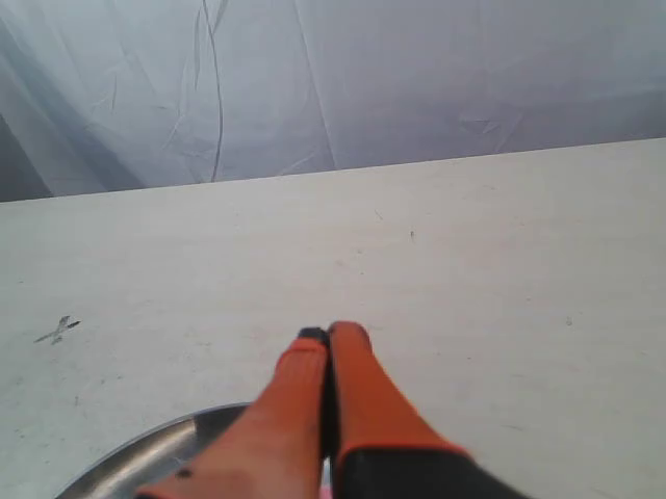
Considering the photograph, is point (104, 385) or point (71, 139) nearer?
point (104, 385)

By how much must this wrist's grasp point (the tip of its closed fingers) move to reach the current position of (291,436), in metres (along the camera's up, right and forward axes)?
(0.002, -0.005, -0.047)

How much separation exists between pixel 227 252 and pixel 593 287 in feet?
1.195

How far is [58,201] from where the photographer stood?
0.820m

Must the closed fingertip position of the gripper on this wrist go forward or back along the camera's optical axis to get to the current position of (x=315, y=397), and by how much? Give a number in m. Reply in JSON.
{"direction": "back", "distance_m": 0.034}

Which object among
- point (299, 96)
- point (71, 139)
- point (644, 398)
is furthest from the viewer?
point (71, 139)

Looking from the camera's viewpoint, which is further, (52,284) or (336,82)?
(336,82)

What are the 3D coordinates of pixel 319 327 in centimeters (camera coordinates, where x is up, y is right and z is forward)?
(-8.2, -1.0, 42.0)

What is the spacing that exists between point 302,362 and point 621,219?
0.471m

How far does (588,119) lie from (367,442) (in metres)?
0.755

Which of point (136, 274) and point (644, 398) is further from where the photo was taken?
point (136, 274)

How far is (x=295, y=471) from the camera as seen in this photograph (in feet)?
0.210

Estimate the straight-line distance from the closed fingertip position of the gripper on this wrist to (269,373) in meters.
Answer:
0.294

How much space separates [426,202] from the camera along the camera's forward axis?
1.906 feet

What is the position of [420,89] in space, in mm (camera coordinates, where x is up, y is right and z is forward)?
(203, 131, 756)

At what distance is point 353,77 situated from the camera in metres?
0.771

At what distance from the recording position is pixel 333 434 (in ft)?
0.337

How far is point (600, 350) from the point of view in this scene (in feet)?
1.164

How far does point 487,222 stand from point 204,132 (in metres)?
0.551

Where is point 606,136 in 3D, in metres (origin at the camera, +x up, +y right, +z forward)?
(0.128, 0.383, 0.723)

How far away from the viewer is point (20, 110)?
0.958 metres

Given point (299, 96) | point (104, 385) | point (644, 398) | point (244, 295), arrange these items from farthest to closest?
point (299, 96)
point (244, 295)
point (104, 385)
point (644, 398)

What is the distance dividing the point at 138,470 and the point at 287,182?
43.9cm

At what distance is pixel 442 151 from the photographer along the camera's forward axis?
0.796 m

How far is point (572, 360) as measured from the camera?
35.2 cm

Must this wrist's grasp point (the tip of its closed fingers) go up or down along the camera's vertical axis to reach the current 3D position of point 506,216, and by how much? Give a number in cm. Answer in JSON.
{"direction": "up", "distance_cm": 4.3}

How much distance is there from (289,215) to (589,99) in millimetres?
439
